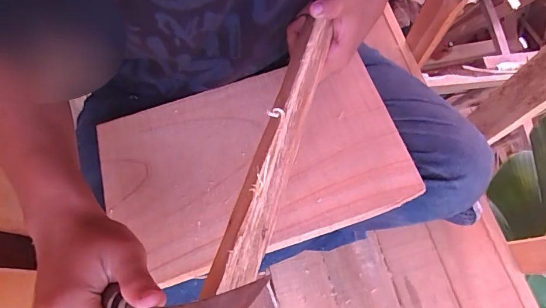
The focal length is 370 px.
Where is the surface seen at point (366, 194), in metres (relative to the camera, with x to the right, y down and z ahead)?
(0.095, 0.041, 0.379)

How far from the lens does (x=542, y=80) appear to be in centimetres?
44.4

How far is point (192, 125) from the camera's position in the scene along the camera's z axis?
0.440 metres

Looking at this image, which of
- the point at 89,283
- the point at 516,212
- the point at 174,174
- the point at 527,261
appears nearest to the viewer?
the point at 89,283

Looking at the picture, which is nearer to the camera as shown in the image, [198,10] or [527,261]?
[198,10]

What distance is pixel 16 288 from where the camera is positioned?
0.521m

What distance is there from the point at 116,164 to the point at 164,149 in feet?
0.185

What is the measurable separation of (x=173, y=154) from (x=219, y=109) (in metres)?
0.076

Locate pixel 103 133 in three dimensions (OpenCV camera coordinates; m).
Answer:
(-0.203, -0.024, 0.448)

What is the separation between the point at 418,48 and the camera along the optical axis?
703mm

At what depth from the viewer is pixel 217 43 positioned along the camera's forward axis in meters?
0.401

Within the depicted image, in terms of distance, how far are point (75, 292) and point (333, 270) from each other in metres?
0.444

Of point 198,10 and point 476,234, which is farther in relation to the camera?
point 476,234

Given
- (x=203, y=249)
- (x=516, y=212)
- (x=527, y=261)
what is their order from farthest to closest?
1. (x=516, y=212)
2. (x=527, y=261)
3. (x=203, y=249)

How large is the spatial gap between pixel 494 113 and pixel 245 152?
0.372m

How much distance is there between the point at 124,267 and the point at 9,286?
0.398m

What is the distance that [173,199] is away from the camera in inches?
15.83

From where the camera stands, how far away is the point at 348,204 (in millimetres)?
375

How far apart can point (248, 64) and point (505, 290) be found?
19.84 inches

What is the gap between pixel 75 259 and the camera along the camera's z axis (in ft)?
0.789

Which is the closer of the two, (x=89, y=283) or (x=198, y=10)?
(x=89, y=283)

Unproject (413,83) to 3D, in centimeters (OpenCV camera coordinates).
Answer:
(17.8, -9.0, 47.6)

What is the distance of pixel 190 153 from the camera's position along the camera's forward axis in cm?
42.3
